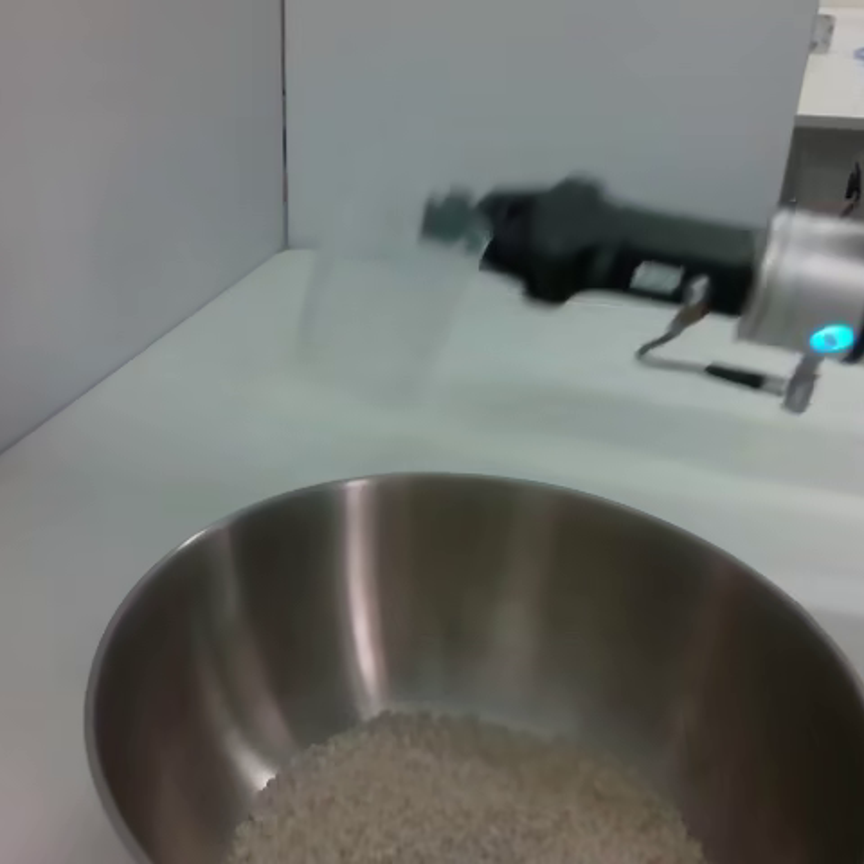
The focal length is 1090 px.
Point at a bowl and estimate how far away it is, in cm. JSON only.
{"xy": [353, 576], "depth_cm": 41.5}
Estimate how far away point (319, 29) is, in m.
0.83
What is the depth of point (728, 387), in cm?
67.6
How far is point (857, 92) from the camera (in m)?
1.59
